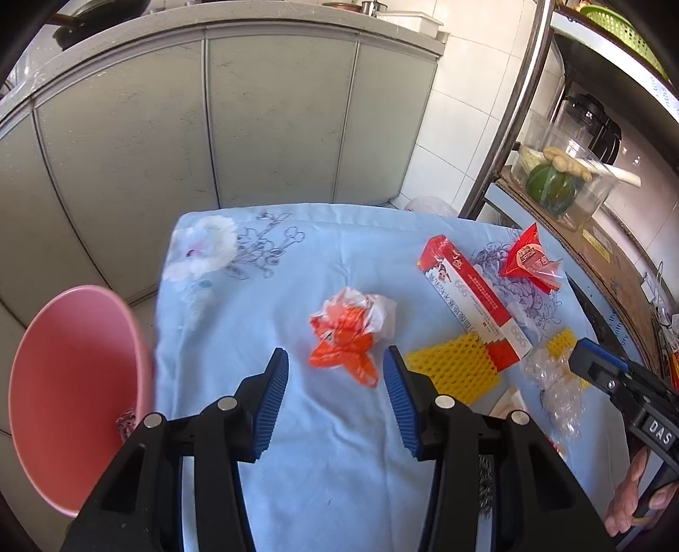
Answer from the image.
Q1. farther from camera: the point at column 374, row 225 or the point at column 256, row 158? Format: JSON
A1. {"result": "point at column 256, row 158"}

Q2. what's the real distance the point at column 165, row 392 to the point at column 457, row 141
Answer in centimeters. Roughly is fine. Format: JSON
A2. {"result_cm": 102}

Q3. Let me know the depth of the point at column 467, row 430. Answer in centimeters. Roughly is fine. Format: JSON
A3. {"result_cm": 6}

